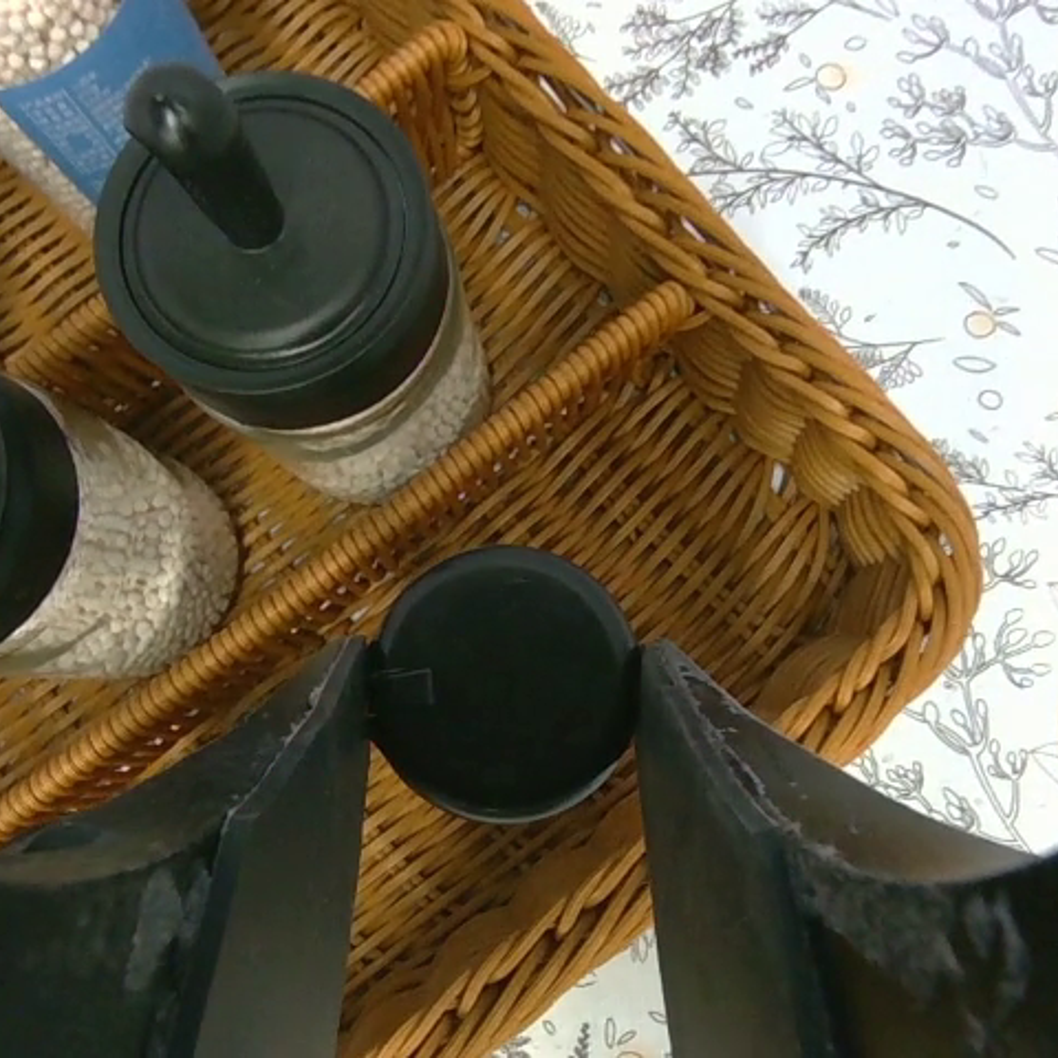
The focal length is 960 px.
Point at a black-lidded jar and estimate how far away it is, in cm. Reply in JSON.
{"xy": [276, 265], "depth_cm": 16.6}
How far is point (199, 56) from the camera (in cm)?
23.0
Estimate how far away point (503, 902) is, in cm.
24.7
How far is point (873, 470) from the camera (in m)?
0.208
